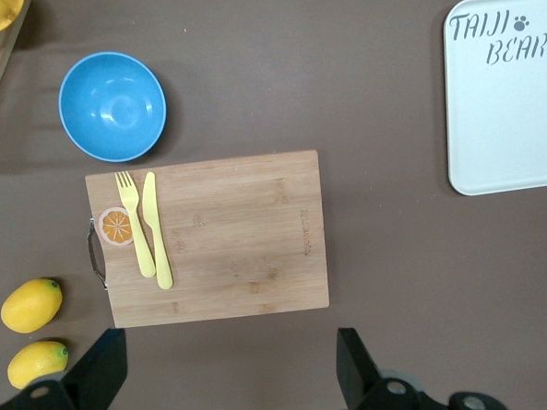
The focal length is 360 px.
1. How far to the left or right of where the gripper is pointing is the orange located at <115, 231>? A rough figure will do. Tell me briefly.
Estimate: 19 centimetres left.
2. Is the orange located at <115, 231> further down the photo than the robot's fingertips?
No.
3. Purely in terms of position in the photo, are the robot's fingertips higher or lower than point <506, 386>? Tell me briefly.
In the photo, the robot's fingertips appear higher than point <506, 386>.
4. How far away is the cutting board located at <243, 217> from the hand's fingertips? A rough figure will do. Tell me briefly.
About 35 centimetres.
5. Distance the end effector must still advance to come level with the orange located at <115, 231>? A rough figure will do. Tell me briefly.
35 centimetres from the fingertips.
